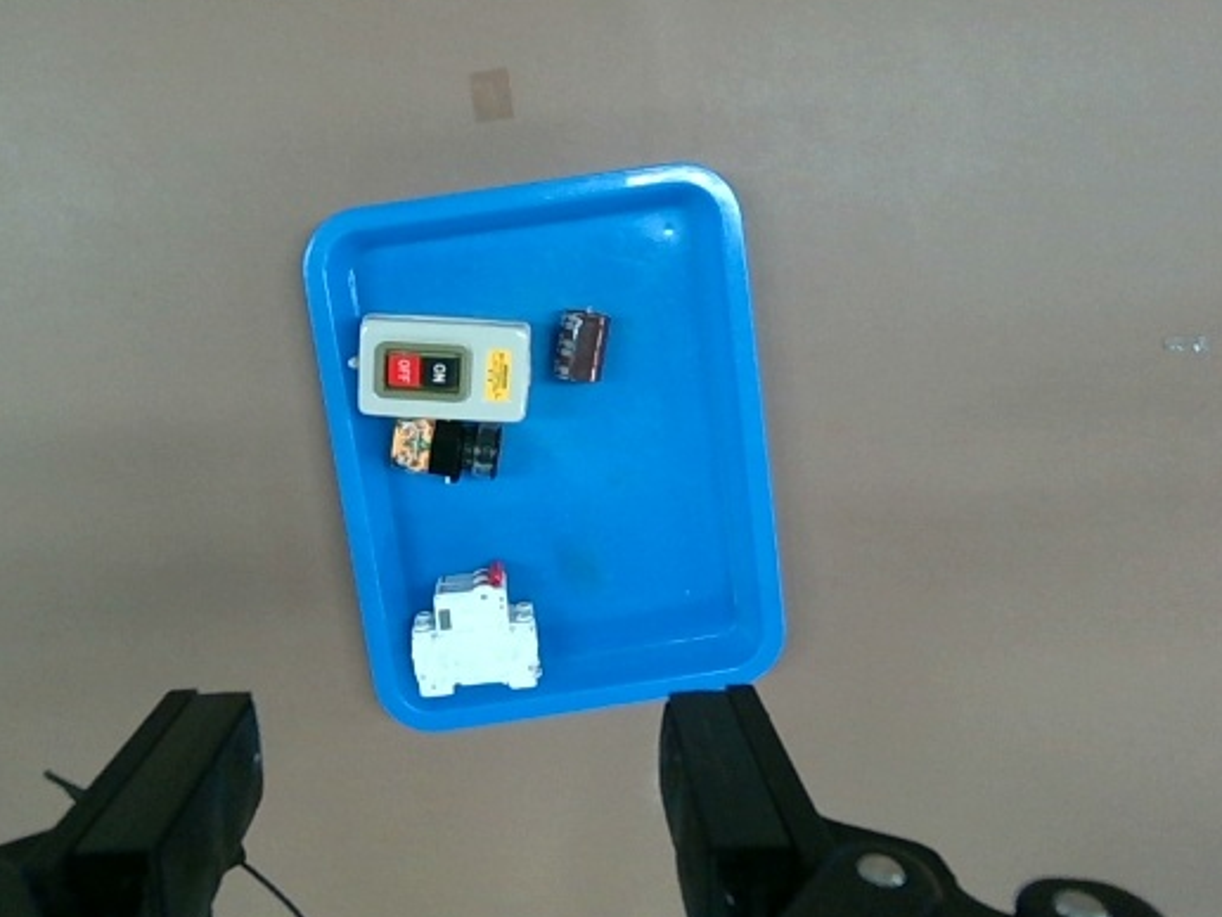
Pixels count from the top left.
Query: In this image, is the blue tray narrower than 120 millimetres?
A: Yes
B: No
Result: B
